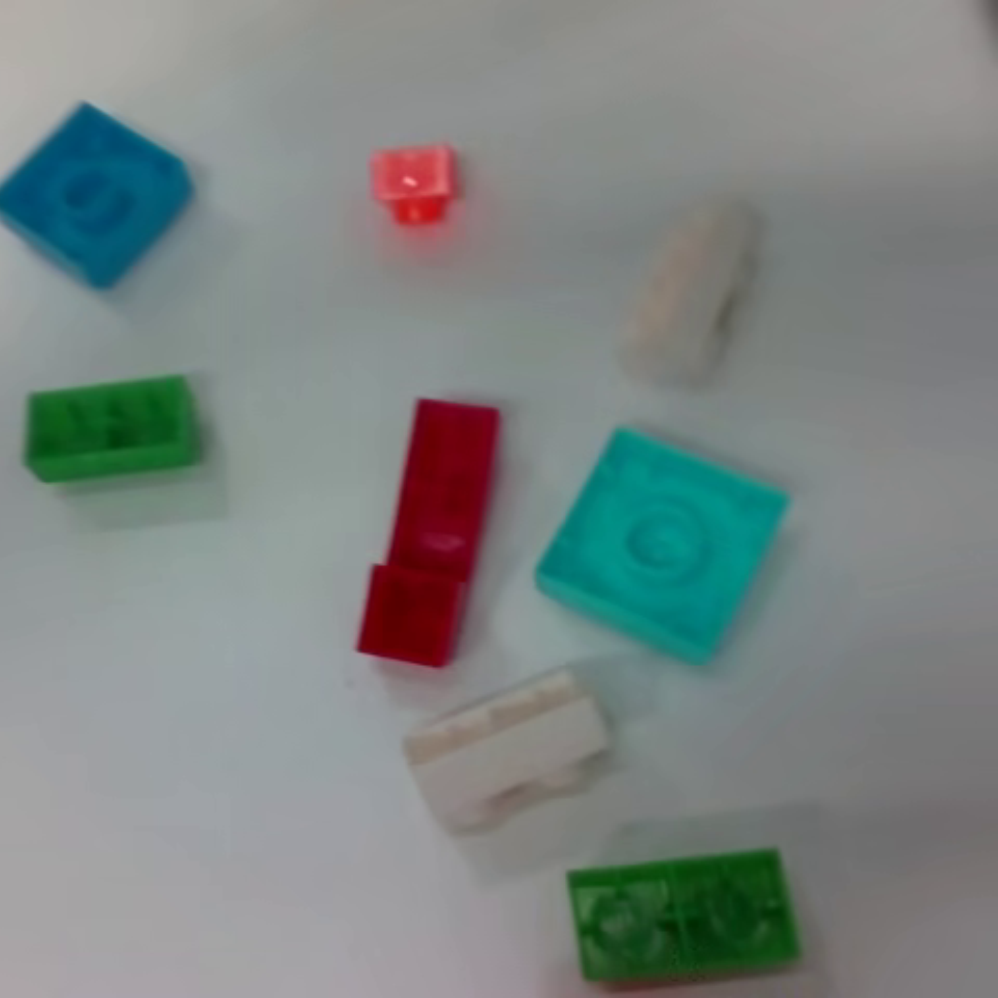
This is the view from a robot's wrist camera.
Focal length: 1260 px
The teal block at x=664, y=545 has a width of 32 mm.
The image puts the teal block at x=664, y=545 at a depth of 214 mm.
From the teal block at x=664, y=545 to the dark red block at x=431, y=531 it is 40 mm.
